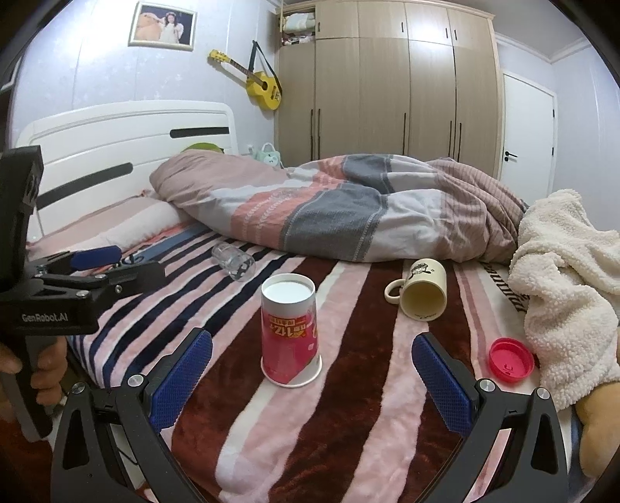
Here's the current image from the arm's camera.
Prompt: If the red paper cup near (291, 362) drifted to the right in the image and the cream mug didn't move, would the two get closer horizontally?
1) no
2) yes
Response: 2

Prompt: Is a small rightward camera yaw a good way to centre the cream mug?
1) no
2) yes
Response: 2

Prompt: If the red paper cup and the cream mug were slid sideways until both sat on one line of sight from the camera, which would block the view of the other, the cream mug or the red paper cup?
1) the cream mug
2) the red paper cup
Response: 2

